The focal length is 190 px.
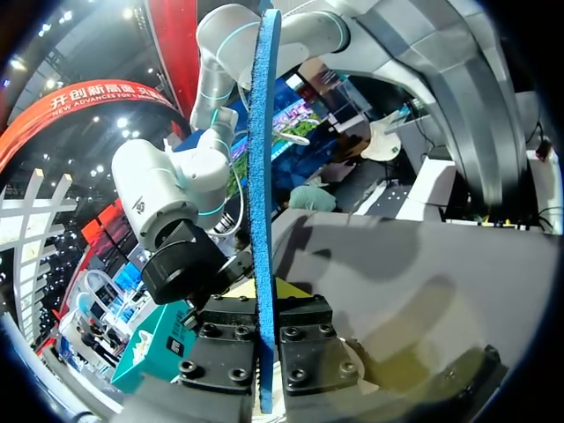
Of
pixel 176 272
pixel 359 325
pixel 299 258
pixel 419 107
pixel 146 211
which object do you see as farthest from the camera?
pixel 419 107

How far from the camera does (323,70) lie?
3670 mm

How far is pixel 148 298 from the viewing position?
390.3cm

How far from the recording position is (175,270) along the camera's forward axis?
0.417 feet

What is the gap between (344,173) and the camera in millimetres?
2895

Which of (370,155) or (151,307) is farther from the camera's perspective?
(151,307)

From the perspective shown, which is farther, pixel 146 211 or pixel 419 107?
pixel 419 107

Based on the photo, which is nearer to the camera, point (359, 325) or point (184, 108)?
point (359, 325)

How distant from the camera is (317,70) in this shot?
3.758 metres

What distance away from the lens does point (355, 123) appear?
12.840ft

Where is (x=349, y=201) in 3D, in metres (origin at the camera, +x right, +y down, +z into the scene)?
(0.931, -0.106, 2.190)

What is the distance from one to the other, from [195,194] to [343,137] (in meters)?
4.081

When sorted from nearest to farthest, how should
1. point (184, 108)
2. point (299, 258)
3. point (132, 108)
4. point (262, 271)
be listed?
point (262, 271)
point (299, 258)
point (132, 108)
point (184, 108)

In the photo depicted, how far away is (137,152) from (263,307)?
284 millimetres

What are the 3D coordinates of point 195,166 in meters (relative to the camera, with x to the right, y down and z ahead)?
(-0.129, -0.071, 0.280)

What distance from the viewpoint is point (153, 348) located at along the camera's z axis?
282 mm

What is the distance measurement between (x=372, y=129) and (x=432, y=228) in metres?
1.849

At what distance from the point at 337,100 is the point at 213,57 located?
15.427 ft

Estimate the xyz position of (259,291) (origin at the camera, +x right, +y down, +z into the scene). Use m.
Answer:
(-0.006, 0.035, 0.074)

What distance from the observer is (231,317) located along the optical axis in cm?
7.2

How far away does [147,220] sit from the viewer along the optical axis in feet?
0.587

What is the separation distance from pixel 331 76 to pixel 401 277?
5.025 metres

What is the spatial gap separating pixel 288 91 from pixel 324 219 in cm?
239.1
